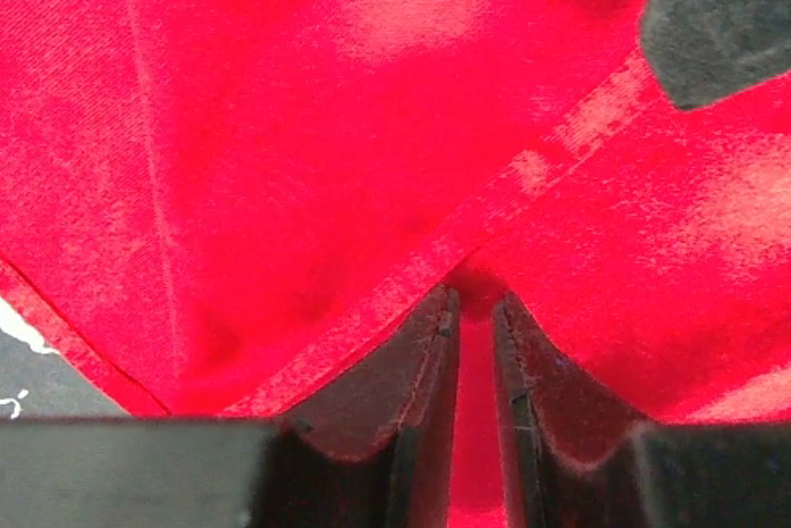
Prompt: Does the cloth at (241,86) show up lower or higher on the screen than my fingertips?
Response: The cloth at (241,86) is higher in the picture.

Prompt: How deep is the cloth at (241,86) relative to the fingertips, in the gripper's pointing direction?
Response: Approximately 2.2 cm.

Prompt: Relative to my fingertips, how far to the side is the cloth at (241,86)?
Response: Close to 4.4 cm left.

